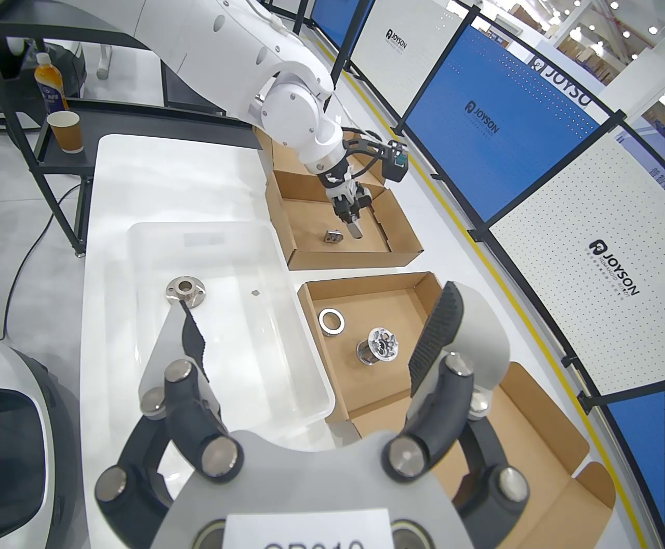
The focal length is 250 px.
Is it the case that the short metal hub @ 375,345 is closer to the camera than the desk @ 156,155? Answer yes or no.
Answer: yes
Of the spot at pixel 366,26 and the round metal flange @ 186,288, which lies nearer to the camera?
Answer: round metal flange @ 186,288
Please compare the spot at pixel 451,77 and the spot at pixel 377,74 and say which is nearer to the camera.
Answer: spot at pixel 451,77
